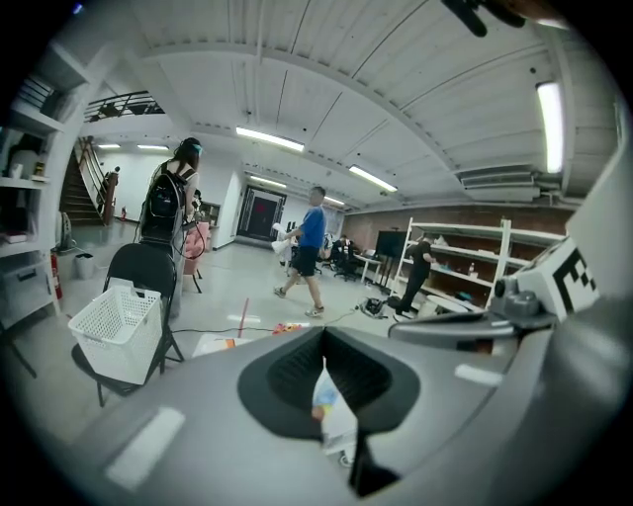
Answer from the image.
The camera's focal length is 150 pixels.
<question>Looking at this photo, what's the depth of the spot at (369,202)? (in metres) Number only.</question>
<answer>5.46</answer>
<question>Estimate the camera's range to the spot at (209,274). (in metres) Number only.</question>
<answer>2.14</answer>
<question>What's the camera depth reading for the spot at (295,182)? (in metres) Number only.</question>
<answer>4.81</answer>
